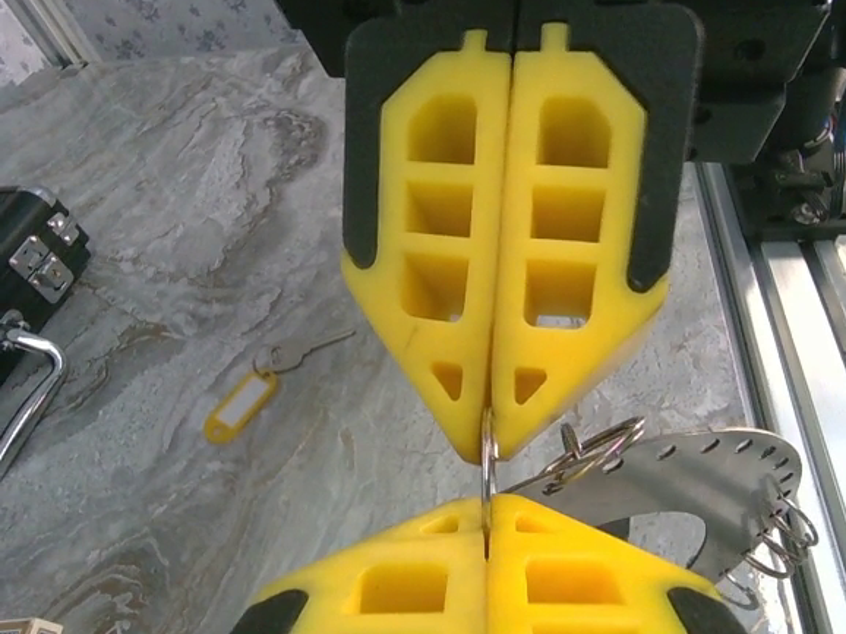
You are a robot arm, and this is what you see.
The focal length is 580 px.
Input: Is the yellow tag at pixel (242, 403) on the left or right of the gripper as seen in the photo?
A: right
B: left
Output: B: left
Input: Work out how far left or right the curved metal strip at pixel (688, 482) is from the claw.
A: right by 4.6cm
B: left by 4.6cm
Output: A: right by 4.6cm
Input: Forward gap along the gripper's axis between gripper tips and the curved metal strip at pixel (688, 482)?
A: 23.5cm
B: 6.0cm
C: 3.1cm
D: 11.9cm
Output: C: 3.1cm
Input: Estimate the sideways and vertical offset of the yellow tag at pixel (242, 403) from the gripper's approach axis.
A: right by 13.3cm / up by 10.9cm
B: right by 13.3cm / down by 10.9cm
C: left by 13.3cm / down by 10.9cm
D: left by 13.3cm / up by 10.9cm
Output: C: left by 13.3cm / down by 10.9cm
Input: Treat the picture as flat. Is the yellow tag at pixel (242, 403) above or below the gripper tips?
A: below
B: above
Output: B: above
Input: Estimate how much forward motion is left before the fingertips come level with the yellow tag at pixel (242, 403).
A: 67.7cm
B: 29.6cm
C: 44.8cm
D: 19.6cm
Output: D: 19.6cm
